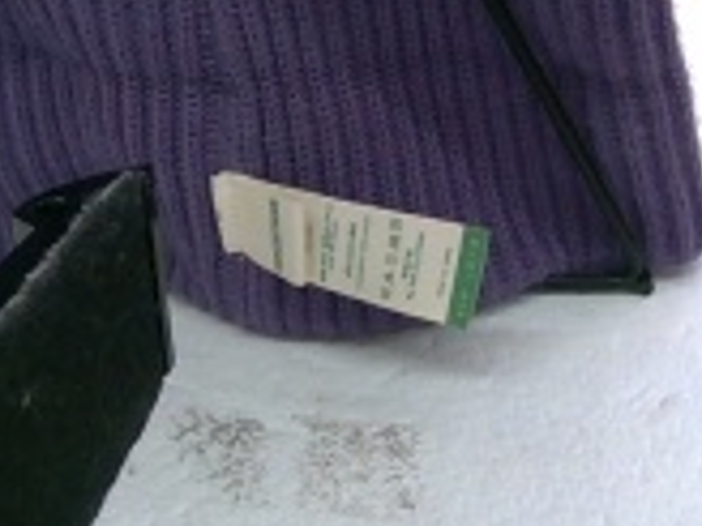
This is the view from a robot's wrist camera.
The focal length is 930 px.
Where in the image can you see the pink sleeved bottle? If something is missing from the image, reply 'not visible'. not visible
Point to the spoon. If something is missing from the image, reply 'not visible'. not visible
